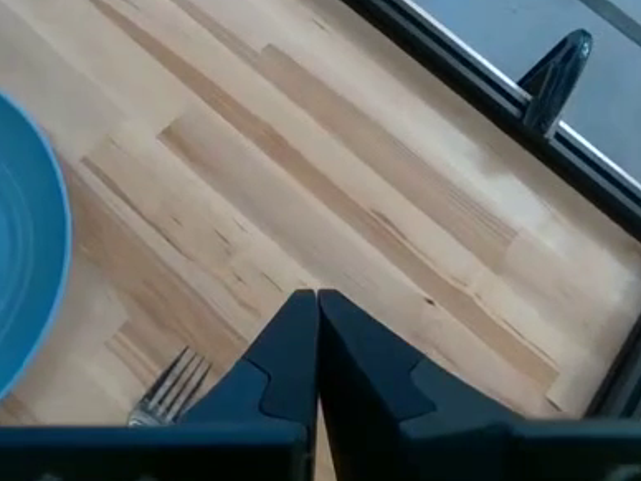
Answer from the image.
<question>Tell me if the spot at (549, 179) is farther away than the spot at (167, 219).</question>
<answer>Yes.</answer>
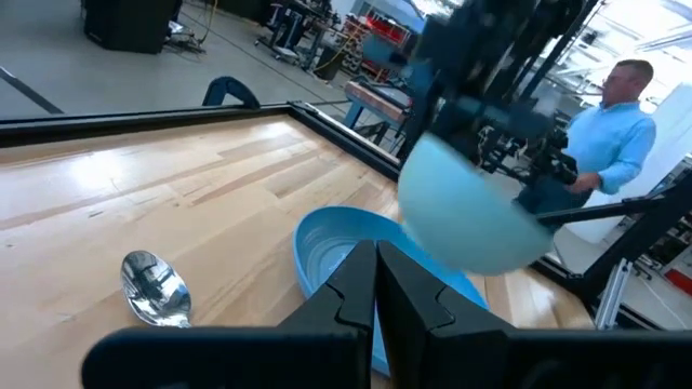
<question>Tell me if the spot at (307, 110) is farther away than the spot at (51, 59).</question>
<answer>No.</answer>
